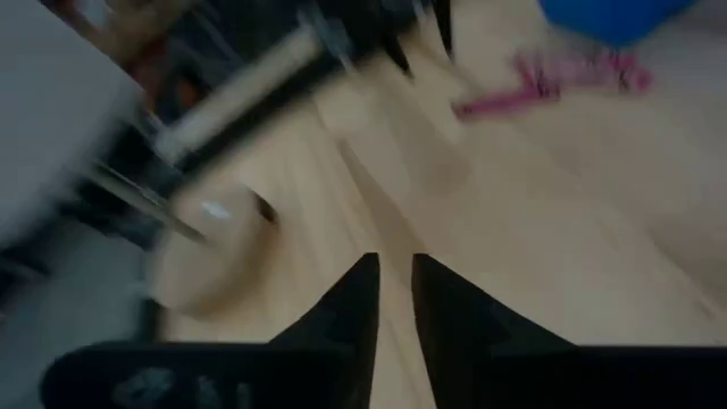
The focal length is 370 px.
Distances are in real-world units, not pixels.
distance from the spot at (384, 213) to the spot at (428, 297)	22.0 centimeters
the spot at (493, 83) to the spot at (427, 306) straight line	29.2 centimeters
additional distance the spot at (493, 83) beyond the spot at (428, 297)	24.0 centimeters
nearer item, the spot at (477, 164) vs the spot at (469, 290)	The spot at (469, 290)
